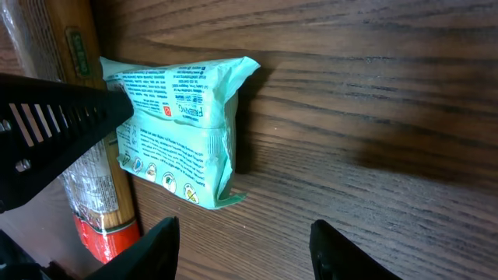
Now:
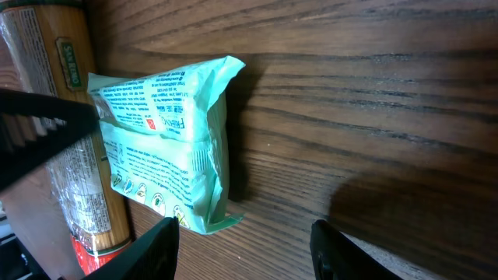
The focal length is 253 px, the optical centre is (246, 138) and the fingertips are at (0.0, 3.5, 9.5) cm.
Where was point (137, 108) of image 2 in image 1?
[156, 95]
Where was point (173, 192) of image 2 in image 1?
[184, 172]
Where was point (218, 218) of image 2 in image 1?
[225, 195]
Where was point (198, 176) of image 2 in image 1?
[212, 159]
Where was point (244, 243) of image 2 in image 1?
[250, 214]
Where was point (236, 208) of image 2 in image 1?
[243, 183]
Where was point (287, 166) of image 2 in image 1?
[291, 146]
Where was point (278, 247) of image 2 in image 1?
[280, 215]
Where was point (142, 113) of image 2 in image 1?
[159, 100]
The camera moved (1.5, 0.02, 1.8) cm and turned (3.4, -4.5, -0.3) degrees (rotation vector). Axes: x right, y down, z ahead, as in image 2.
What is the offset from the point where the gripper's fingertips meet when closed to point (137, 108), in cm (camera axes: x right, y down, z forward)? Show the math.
Match in image 1: (156, 95)
Lens distortion: small
With the camera's turn undone = (156, 95) rotated by (-3.4, 4.5, 0.3) degrees = (179, 111)
Disparity in x = 179 − 137 = 42 px
Pixels from centre = 179 − 246 = -67 px
Depth = (focal length × move right − pixels from centre × move ahead) ÷ disparity = (253 × 1.5 − (-67) × 1.8) ÷ 42 = (379.5 − (-120.6)) ÷ 42 = 500.1 ÷ 42 = 11.9 cm
Right of the camera = (x − centre x) × depth ÷ focal length = (137 − 246) × 11.9 ÷ 253 = -5.1 cm
Down from the camera = (y − centre y) × depth ÷ focal length = (108 − 138) × 11.9 ÷ 253 = -1.4 cm
Offset = (right, down, depth) − fingertips = (-5.1, -1.4, 11.9) − (0.0, 3.5, 9.5) = (-5.1, -4.9, 2.4) cm
Is that point where the fingertips would close? no
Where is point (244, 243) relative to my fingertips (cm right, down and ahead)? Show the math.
Match in image 1: (250, 214)
Lens distortion: small
With the camera's turn undone = (250, 214) rotated by (-3.4, 4.5, 0.3) degrees = (270, 231)
Disparity in x = 270 − 244 = 26 px
Pixels from centre = 270 − 246 = 24 px
Depth = (focal length × move right − pixels from centre × move ahead) ÷ disparity = (253 × 1.5 − 24 × 1.8) ÷ 26 = (379.5 − 43.2) ÷ 26 = 336.3 ÷ 26 = 12.9 cm
Right of the camera = (x − centre x) × depth ÷ focal length = (244 − 246) × 12.9 ÷ 253 = -0.1 cm
Down from the camera = (y − centre y) × depth ÷ focal length = (243 − 138) × 12.9 ÷ 253 = 5.4 cm
Offset = (right, down, depth) − fingertips = (-0.1, 5.4, 12.9) − (0.0, 3.5, 9.5) = (-0.1, 1.9, 3.4) cm
Is that point where the fingertips would close? no
